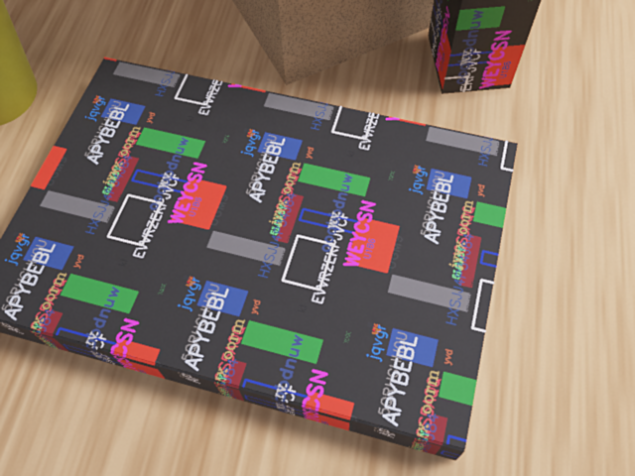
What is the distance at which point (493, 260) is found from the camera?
0.295 meters

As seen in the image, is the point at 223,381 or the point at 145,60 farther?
the point at 145,60

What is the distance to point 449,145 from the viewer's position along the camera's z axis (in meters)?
0.325

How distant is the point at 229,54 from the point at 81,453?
0.231 meters

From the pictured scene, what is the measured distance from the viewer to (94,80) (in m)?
0.349

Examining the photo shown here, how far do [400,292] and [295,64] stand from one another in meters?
0.149

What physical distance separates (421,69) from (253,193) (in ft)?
0.436

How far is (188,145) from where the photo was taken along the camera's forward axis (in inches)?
12.92

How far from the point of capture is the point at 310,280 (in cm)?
29.2

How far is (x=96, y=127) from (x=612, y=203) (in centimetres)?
26.4

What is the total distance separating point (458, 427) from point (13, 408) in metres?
0.192

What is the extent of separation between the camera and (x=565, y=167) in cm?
34.3

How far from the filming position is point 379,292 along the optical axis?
289mm

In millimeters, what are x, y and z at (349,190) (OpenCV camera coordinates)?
(15, -22, 314)

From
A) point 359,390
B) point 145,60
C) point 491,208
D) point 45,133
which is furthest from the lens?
point 145,60

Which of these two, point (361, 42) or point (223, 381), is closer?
point (223, 381)

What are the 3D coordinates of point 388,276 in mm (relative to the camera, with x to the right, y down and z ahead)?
(32, 17, 292)

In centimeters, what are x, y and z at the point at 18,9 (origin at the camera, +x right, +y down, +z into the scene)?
(-18.5, -14.1, 40.6)

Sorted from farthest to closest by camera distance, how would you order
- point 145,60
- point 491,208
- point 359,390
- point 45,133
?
point 145,60 → point 45,133 → point 491,208 → point 359,390

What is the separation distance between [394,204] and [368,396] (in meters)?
0.092

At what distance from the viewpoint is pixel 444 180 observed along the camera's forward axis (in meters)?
0.315

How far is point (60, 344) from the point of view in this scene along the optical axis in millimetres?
293

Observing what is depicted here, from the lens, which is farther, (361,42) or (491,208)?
(361,42)
